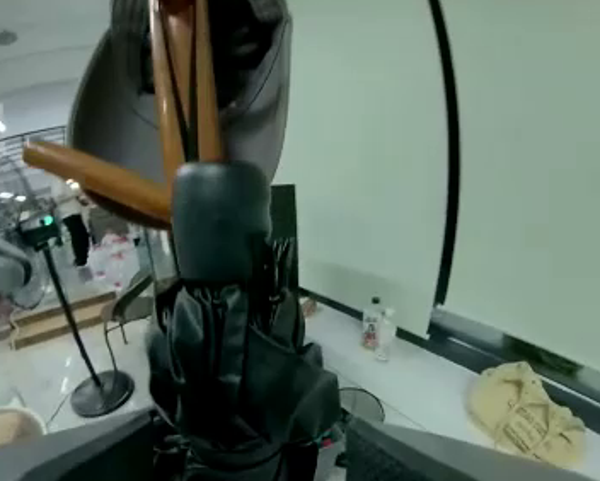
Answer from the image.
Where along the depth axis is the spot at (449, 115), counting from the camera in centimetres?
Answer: Around 75.2 cm
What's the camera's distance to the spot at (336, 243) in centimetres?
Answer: Around 120.1 cm
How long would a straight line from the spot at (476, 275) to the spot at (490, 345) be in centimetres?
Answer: Around 25.3 cm
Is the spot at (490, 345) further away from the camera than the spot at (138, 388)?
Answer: No
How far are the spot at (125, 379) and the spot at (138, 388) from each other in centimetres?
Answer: Around 10.7 cm
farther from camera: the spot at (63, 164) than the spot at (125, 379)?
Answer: No
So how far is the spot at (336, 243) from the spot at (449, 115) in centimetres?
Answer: Around 66.8 cm
